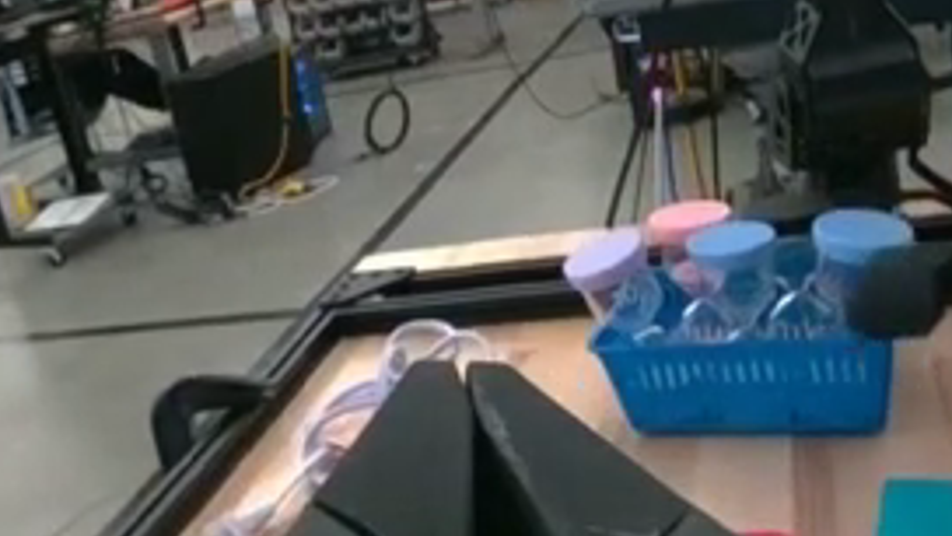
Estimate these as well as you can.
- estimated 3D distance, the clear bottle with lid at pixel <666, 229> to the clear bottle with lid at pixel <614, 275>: 4 centimeters
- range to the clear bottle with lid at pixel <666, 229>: 60 centimeters
